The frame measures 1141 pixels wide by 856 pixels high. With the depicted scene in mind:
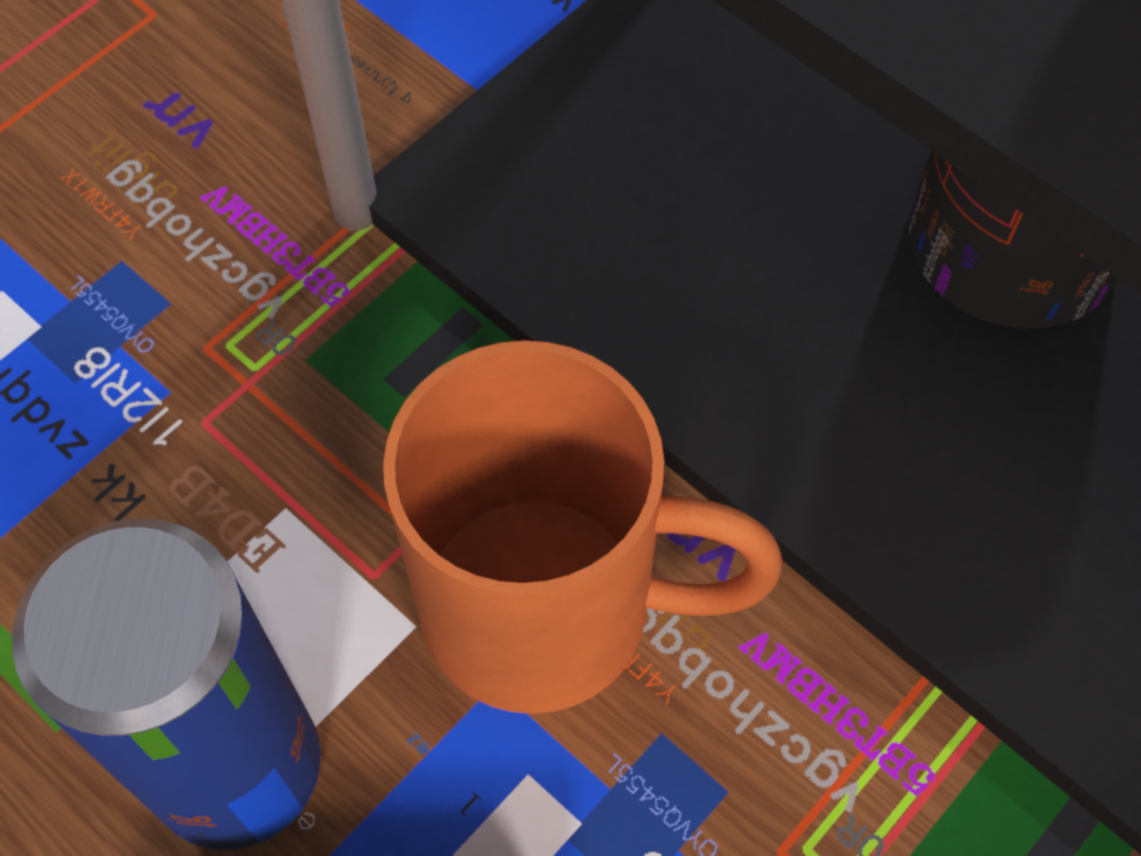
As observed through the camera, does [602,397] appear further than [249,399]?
No

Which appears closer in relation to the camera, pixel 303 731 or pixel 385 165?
pixel 303 731

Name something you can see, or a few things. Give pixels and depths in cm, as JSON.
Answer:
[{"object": "mug", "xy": [545, 508], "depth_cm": 50.6}]

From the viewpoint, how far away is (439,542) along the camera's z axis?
491 millimetres

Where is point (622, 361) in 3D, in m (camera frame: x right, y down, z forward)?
(0.018, -0.023, 0.522)

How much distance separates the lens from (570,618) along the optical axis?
40.7cm

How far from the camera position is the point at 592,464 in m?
0.468

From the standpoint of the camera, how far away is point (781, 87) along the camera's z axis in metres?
0.576

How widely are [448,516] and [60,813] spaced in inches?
5.83

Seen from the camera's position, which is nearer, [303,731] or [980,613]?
[303,731]

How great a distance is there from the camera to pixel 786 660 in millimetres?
486

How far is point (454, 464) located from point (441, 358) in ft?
0.278

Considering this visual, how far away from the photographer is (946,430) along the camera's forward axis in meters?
0.510

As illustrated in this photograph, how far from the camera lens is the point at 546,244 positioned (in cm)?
54.4

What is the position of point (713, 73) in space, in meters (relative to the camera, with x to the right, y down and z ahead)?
(0.054, -0.134, 0.579)

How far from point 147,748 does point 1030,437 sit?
0.995ft

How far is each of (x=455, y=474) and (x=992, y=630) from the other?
175 millimetres

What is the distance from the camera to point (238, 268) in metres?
0.554
